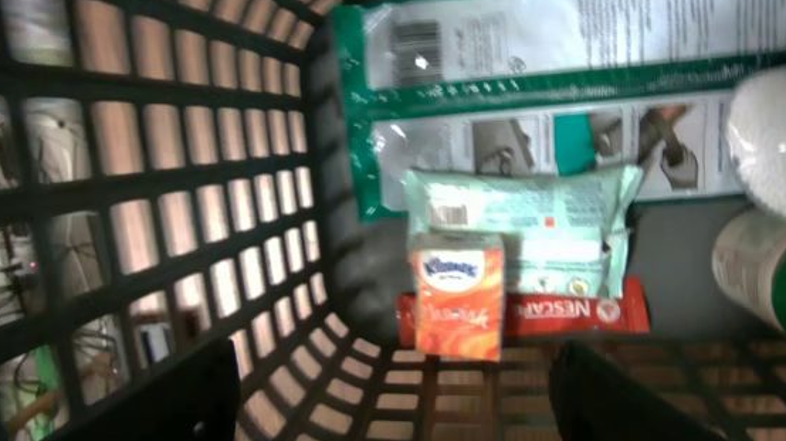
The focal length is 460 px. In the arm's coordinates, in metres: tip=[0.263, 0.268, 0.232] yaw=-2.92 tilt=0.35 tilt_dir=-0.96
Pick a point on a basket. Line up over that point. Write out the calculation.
Basket: pixel (178, 223)
Going straight down, the gripper lands at: (435, 212)
Offset right in the picture ≈ -0.099 m
Offset up in the picture ≈ 0.011 m (measured in the arm's xy plane; from this camera angle, the point appears below the landing spot)
Picture right, in the arm's axes = (cos(yaw), sin(yaw)) = (cos(-2.92), sin(-2.92)) = (-0.976, -0.220)
Picture up, in the arm's axes = (-sin(yaw), cos(yaw)) = (0.220, -0.976)
Move = offset right × picture right + offset up × picture up = -0.099 × (-0.976, -0.220) + 0.011 × (0.220, -0.976) = (0.099, 0.011) m
New position = tip + move = (0.263, 0.268) + (0.099, 0.011) = (0.362, 0.279) m
Distance to move = √(0.099² + 0.011²) = 0.100 m
Lined up already (within 0.02 m)? 0.100 ≥ 0.02, so no
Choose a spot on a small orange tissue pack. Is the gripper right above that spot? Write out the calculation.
Small orange tissue pack: pixel (457, 258)
Going straight down, the gripper lands at: (435, 212)
Offset right in the picture ≈ 0.015 m
Offset up in the picture ≈ -0.020 m
Picture right, in the arm's axes = (cos(yaw), sin(yaw)) = (cos(-2.92), sin(-2.92)) = (-0.976, -0.220)
Picture up, in the arm's axes = (-sin(yaw), cos(yaw)) = (0.220, -0.976)
Move = offset right × picture right + offset up × picture up = 0.015 × (-0.976, -0.220) + (-0.020) × (0.220, -0.976) = (-0.019, 0.016) m
New position = tip + move = (0.263, 0.268) + (-0.019, 0.016) = (0.244, 0.284) m
Distance to move = √((-0.019)² + 0.016²) = 0.025 m
Lined up (within 0.02 m)? 0.025 ≥ 0.02, so no
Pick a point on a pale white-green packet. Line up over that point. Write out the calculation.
Pale white-green packet: pixel (555, 214)
Going straight down, the gripper lands at: (435, 212)
Offset right in the picture ≈ 0.069 m
Offset up in the picture ≈ 0.003 m
Picture right, in the arm's axes = (cos(yaw), sin(yaw)) = (cos(-2.92), sin(-2.92)) = (-0.976, -0.220)
Picture up, in the arm's axes = (-sin(yaw), cos(yaw)) = (0.220, -0.976)
Move = offset right × picture right + offset up × picture up = 0.069 × (-0.976, -0.220) + 0.003 × (0.220, -0.976) = (-0.067, -0.018) m
New position = tip + move = (0.263, 0.268) + (-0.067, -0.018) = (0.196, 0.250) m
Distance to move = √((-0.067)² + (-0.018)²) = 0.069 m
Lined up already (within 0.02 m)? 0.069 ≥ 0.02, so no
